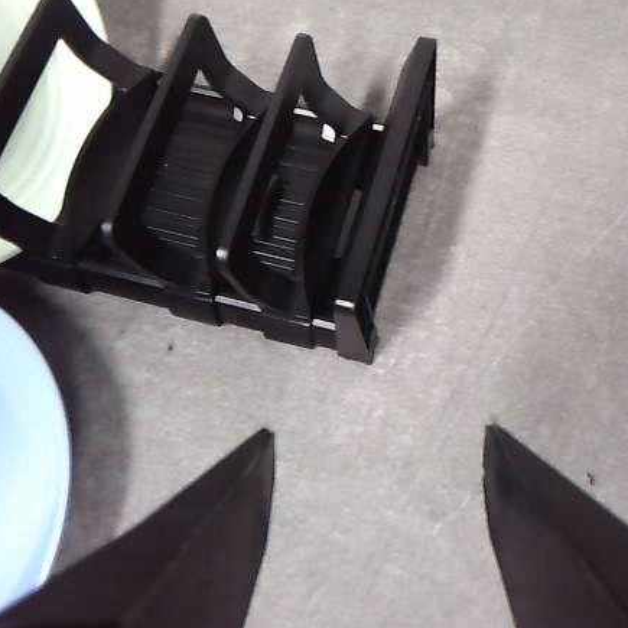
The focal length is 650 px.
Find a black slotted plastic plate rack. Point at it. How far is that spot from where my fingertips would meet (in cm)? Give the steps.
Where the fingertips would meet: pixel (380, 448), depth: about 12.3 cm
Black slotted plastic plate rack: pixel (214, 204), depth: about 29.7 cm
Forward = object depth - fingertip depth = 29.7 - 12.3 = 17.4 cm
Right of the fingertips: about -7.4 cm
Down from the fingertips: about -7.0 cm
Distance = sqrt(forward^2 + right^2 + down^2) = sqrt(17.4^2 + (-7.4)^2 + (-7.0)^2) = 20.2 cm
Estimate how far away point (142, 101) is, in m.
0.322
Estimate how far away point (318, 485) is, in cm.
28.1
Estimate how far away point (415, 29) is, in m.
0.355
